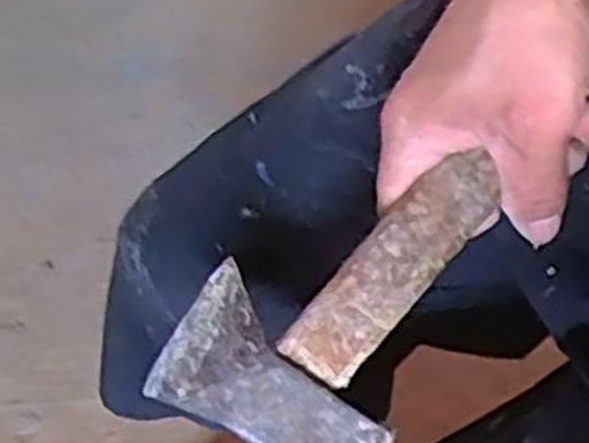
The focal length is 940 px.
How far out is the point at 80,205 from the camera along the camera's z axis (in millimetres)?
1202

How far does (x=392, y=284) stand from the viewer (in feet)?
1.242

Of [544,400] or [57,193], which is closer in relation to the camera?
[544,400]

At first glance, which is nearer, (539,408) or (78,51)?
(539,408)

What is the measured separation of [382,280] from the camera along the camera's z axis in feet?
1.238

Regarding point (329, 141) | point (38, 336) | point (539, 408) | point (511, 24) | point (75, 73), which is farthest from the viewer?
point (75, 73)

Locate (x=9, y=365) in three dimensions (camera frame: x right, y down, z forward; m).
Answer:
(-0.321, 0.162, 1.062)

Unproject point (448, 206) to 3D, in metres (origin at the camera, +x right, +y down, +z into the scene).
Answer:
(0.063, -0.006, 0.386)

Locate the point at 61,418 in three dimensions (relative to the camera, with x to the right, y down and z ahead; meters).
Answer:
(-0.252, 0.212, 1.020)

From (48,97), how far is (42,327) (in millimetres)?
383

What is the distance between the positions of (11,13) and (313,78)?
1.087 metres

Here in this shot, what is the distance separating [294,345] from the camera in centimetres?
36.7

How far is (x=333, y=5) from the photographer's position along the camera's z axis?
1.493 meters

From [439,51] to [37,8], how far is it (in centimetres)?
120.8

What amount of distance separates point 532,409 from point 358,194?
137mm

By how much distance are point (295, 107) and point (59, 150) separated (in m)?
0.829

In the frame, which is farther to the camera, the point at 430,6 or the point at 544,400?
the point at 430,6

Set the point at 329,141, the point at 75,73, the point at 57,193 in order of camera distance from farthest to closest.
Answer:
the point at 75,73 → the point at 57,193 → the point at 329,141

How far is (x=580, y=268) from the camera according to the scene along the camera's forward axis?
0.413 m

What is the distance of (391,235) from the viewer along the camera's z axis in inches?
14.99

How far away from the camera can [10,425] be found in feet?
3.329

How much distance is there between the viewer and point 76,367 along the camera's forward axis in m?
1.059

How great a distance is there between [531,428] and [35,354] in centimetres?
79.8
